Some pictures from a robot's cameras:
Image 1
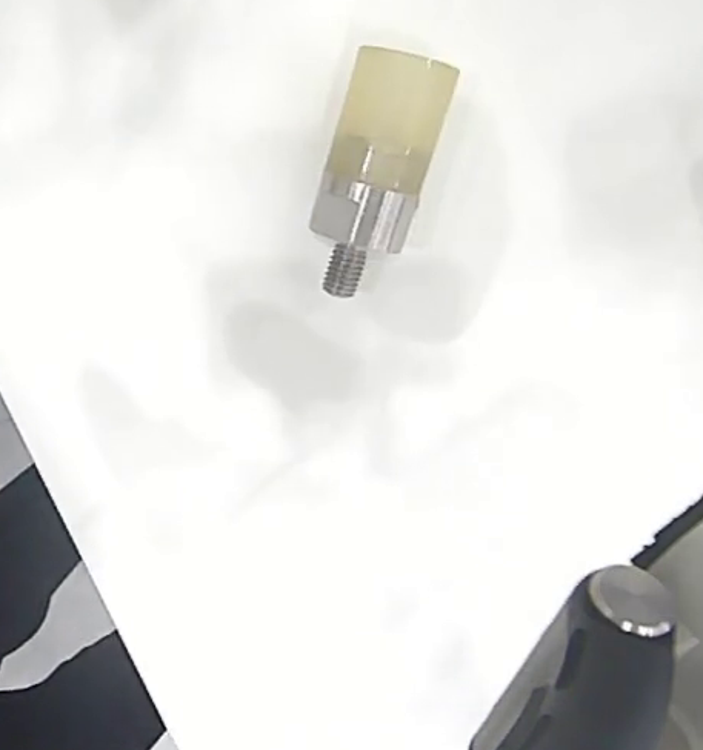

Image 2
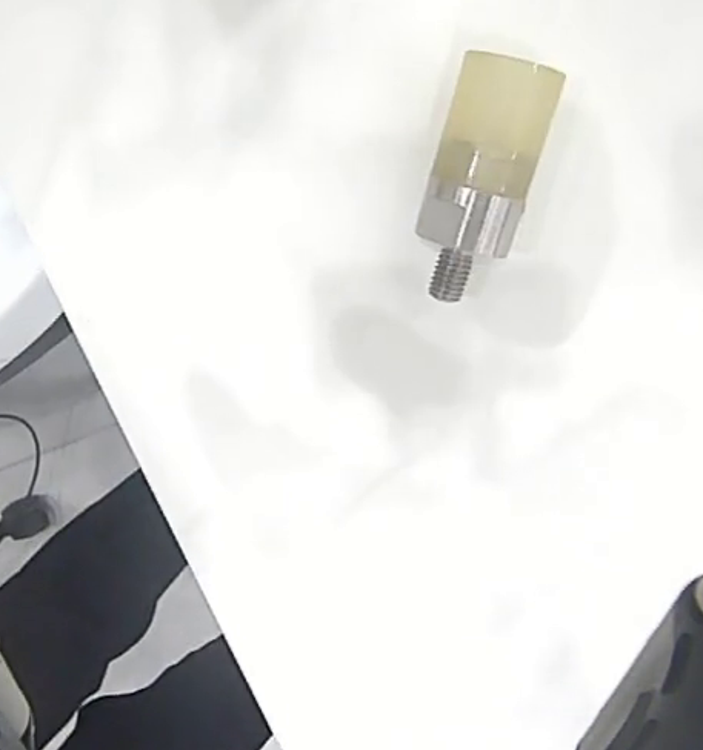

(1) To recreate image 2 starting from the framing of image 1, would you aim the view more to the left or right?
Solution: left
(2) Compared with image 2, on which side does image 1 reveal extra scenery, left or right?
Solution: right
